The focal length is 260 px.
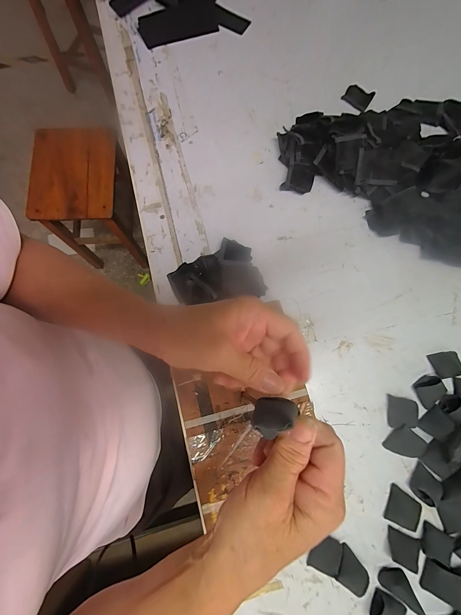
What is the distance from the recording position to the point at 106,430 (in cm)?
29.4

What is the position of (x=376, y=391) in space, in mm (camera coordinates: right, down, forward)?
(216, 125, 390)

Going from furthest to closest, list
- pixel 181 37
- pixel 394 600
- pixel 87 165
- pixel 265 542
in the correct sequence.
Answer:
pixel 87 165, pixel 181 37, pixel 394 600, pixel 265 542

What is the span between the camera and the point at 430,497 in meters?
0.350

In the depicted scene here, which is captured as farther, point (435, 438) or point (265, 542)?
point (435, 438)

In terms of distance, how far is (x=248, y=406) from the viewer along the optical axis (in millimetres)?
367

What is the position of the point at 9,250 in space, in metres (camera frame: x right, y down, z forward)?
(-0.198, -0.051, 0.236)

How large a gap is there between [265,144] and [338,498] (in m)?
0.523

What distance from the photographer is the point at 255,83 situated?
51.6 centimetres

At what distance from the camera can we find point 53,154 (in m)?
0.843

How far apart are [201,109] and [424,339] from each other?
563 millimetres

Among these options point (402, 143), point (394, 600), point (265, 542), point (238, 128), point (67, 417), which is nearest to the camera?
point (265, 542)

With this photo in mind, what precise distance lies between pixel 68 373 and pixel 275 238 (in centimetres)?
34.8

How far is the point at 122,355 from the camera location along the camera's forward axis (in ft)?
1.150

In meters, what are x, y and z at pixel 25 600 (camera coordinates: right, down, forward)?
(-0.135, 0.193, 0.174)

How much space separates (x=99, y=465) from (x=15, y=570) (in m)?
0.107

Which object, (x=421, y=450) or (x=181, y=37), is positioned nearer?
(x=421, y=450)

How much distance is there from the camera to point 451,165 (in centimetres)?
43.9

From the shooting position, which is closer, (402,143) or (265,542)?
(265,542)

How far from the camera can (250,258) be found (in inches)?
16.55

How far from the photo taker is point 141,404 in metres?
0.367

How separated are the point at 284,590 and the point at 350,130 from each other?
668 mm

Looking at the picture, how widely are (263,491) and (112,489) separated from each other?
23.5 cm
